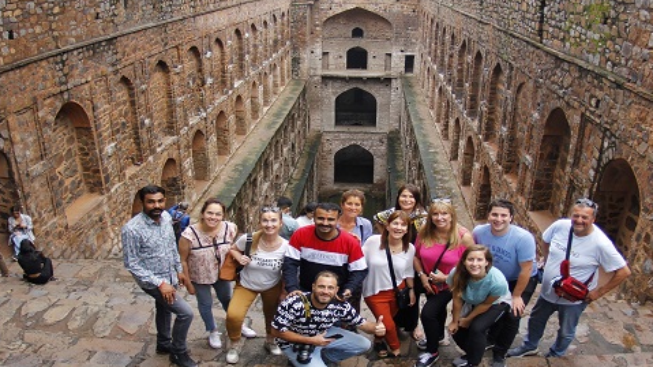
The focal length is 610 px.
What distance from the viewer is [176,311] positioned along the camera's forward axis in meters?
4.82

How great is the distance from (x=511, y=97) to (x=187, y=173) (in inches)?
285

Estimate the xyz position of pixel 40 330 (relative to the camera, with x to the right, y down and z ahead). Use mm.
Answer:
(-2658, 1371, 5800)

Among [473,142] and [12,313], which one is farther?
[473,142]

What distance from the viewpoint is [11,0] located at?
765cm

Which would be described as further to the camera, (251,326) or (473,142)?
(473,142)

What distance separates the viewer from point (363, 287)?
4930 millimetres

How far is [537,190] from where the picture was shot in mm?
9531

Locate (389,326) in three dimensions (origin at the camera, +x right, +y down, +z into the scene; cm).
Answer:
(51, 117, 498)

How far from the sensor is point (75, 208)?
955 centimetres

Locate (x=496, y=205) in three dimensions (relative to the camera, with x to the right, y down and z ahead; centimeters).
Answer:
(133, 17, 471)

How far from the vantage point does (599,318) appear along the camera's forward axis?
233 inches

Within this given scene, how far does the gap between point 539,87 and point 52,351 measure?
7535 mm

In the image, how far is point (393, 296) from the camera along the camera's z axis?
16.1 ft

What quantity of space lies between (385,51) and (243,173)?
13.3 metres

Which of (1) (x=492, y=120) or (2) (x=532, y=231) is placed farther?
(1) (x=492, y=120)

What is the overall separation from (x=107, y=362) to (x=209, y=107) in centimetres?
1077

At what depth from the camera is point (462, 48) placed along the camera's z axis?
16283 millimetres

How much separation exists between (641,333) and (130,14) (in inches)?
365

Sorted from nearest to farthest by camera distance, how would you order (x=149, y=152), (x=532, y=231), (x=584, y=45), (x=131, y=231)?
(x=131, y=231), (x=584, y=45), (x=532, y=231), (x=149, y=152)

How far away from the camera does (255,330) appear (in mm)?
5962

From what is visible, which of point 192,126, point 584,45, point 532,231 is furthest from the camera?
point 192,126

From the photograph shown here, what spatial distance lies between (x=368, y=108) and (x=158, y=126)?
57.4ft
